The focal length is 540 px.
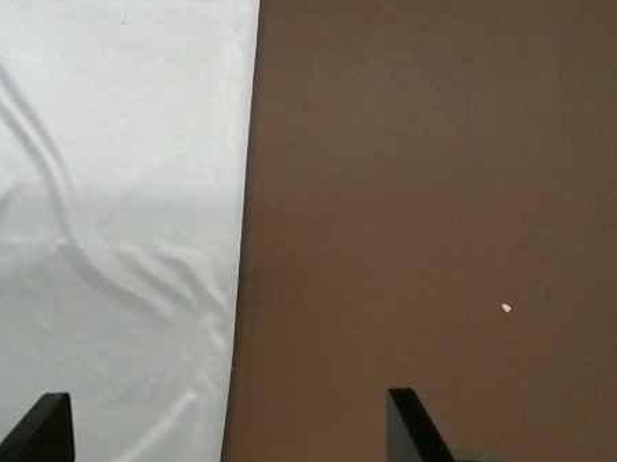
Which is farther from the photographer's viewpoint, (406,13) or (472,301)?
(472,301)

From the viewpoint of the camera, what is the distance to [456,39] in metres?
0.57

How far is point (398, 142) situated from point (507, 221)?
148 millimetres

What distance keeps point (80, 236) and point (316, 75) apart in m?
0.32

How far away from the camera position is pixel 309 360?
62.7 centimetres

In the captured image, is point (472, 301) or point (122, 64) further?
point (472, 301)

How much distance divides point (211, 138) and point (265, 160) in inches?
2.54

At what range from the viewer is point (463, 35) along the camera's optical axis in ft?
1.87

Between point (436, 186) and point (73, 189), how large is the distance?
40.7cm

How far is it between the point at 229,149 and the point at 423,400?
1.192 feet

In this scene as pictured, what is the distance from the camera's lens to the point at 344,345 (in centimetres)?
62.5

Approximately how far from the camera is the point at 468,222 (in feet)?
1.98

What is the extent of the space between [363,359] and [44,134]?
44.5 centimetres

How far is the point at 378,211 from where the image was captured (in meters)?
0.60

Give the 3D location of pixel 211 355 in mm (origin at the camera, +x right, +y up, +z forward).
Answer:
(-113, -144, 622)

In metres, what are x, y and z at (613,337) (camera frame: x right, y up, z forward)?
(0.339, -0.118, 0.627)

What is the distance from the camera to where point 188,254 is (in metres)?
0.60

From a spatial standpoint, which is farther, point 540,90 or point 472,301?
point 472,301

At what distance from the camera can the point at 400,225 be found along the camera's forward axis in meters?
0.60

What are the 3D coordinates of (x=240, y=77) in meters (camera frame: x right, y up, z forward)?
(-0.074, 0.168, 0.572)

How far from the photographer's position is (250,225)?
0.60 m
